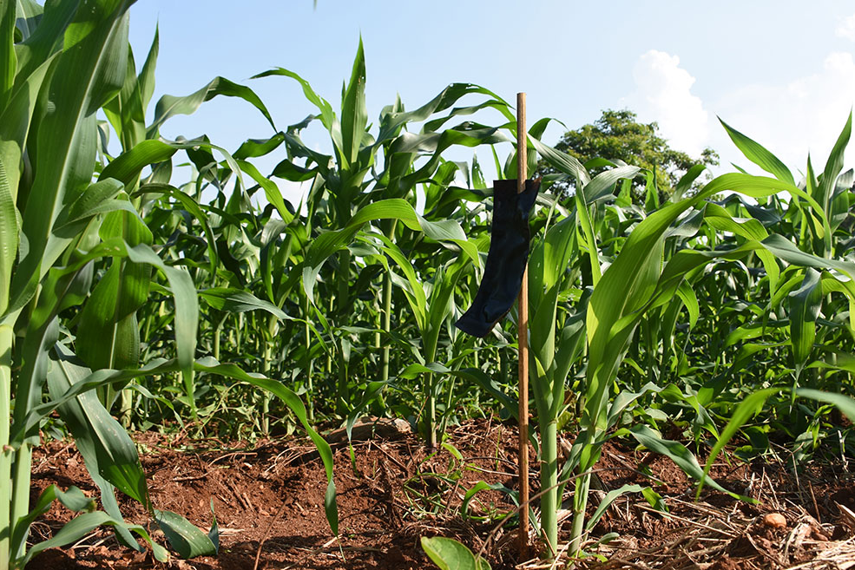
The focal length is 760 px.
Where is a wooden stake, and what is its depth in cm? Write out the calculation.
Position in the image: (524, 359)
Edge pixels: (520, 93), (524, 559)
Apparent size = sqrt((524 - 520)^2 + (559 - 93)^2) = 466 px
Actual size ≈ 106.8 cm
Depth = focal length * actual size / apparent size = 760 * 106.8 / 466 = 174.2 cm
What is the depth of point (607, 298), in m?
1.645
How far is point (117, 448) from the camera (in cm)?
155.2
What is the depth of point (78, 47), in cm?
135.3
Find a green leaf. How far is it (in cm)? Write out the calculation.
Position in the image: (96, 432)
Edge pixels: (56, 346), (146, 507)
Apparent size = sqrt((146 - 56)^2 + (507 - 346)^2) = 184 px
Actual size ≈ 37.6 cm
Depth = focal length * actual size / apparent size = 760 * 37.6 / 184 = 155.3 cm
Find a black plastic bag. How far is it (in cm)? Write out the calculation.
Position in the image: (503, 257)
Edge pixels: (482, 336), (527, 180)
Apparent size = sqrt((527 - 482)^2 + (336 - 180)^2) = 162 px
Actual size ≈ 37.0 cm
Depth = focal length * actual size / apparent size = 760 * 37.0 / 162 = 173.6 cm
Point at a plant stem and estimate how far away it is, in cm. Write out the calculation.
Position in the image: (549, 484)
Edge pixels: (548, 422), (550, 558)
Apparent size = sqrt((550 - 548)^2 + (558 - 422)^2) = 136 px
Actual size ≈ 31.8 cm
Depth = focal length * actual size / apparent size = 760 * 31.8 / 136 = 177.7 cm
